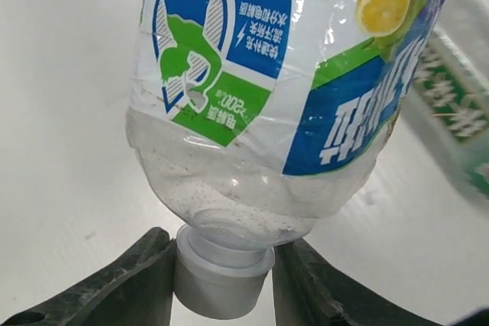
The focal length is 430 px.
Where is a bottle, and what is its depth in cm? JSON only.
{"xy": [285, 26], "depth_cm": 8.0}
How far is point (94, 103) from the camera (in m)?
0.335
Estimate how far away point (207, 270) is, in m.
0.121
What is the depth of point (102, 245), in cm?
33.1
